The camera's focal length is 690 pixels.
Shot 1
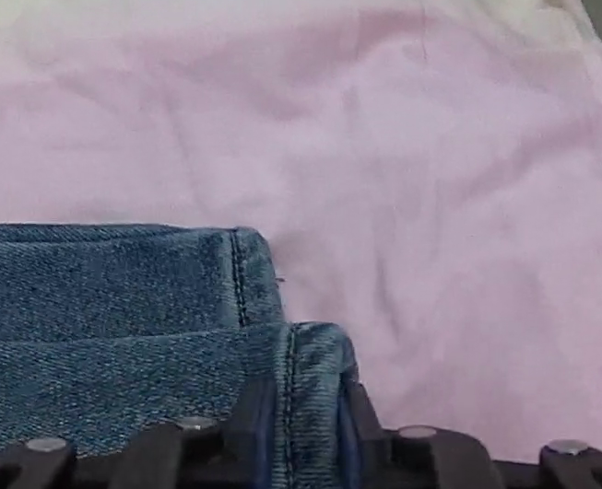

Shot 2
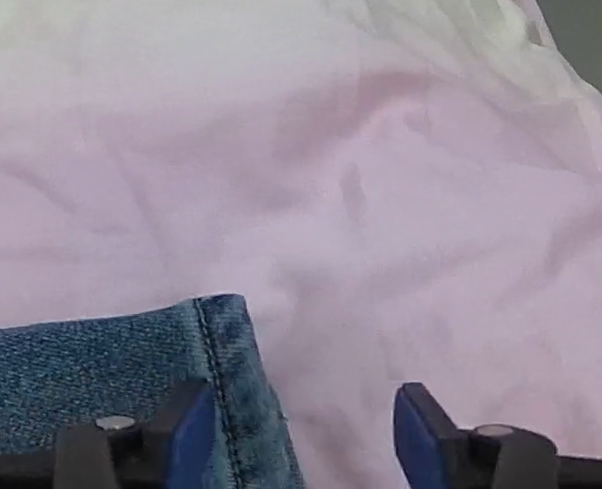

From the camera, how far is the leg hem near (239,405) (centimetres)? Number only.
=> 16.6
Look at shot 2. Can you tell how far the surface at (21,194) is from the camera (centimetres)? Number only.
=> 21.2
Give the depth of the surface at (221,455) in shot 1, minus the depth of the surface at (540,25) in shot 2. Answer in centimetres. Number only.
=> -38.5
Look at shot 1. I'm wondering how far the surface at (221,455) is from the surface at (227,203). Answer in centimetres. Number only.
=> 16.4
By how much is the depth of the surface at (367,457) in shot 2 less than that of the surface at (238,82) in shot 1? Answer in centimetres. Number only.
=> 8.3
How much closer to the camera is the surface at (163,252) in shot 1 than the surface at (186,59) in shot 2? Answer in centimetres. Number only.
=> 5.4
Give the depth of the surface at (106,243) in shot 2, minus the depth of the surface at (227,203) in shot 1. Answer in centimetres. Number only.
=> -4.1
